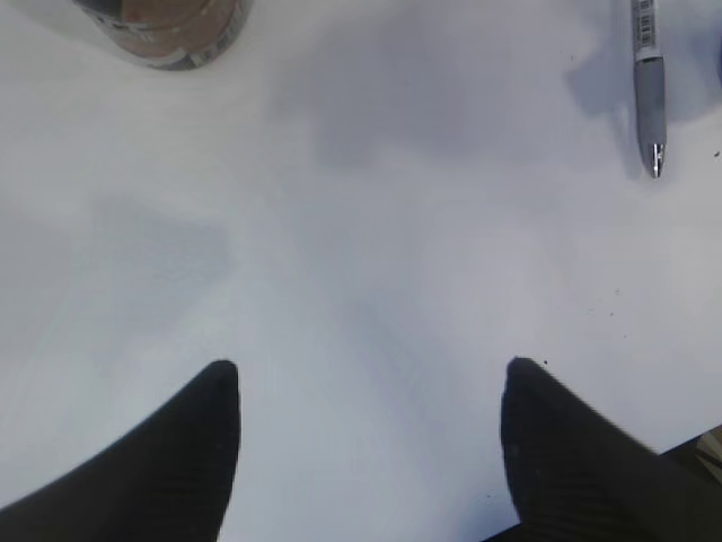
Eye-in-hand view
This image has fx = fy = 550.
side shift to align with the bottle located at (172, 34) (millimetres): left 70
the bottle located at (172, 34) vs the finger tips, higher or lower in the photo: higher
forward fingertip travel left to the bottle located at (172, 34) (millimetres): 111
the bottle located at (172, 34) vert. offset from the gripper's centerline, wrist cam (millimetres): up 74
